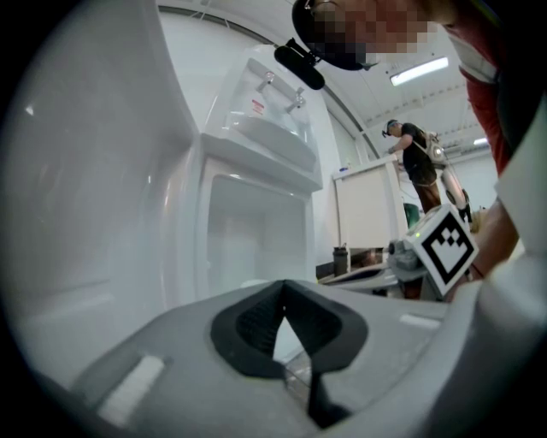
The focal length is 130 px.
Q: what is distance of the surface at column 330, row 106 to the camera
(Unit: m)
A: 1.802 metres.
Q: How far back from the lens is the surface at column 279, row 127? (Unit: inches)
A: 7.1 inches.
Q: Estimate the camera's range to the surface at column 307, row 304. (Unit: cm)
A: 7.0 centimetres.
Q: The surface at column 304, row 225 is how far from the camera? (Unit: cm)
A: 30.8 centimetres.
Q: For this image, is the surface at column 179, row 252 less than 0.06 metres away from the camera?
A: No.
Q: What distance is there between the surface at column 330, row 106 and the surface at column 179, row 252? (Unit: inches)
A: 111.9 inches.
